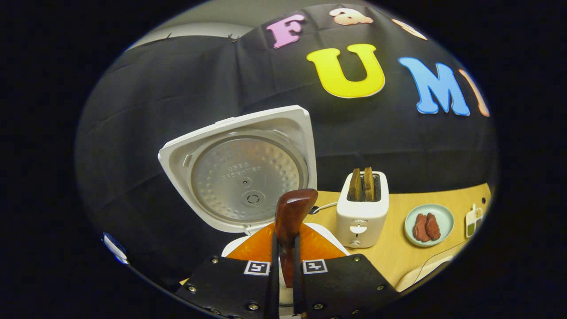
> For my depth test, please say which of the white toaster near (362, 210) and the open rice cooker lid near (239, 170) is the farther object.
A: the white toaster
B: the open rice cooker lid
A
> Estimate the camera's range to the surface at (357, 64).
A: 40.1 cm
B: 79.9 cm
A
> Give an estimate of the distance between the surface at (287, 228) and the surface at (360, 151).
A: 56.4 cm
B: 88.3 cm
A
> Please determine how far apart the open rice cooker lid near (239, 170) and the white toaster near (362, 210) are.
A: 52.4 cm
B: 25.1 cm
B
